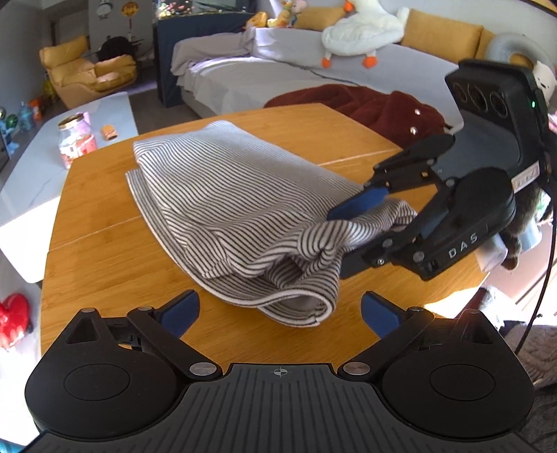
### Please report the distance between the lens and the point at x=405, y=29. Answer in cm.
91.3 centimeters

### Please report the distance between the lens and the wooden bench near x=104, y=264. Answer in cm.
22.0 centimeters

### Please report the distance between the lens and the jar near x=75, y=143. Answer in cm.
52.7 centimeters

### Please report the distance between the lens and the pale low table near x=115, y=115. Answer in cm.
90.0 centimeters

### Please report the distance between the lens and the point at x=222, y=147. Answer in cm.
29.9 centimeters

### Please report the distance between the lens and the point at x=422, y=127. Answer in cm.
52.8 centimeters

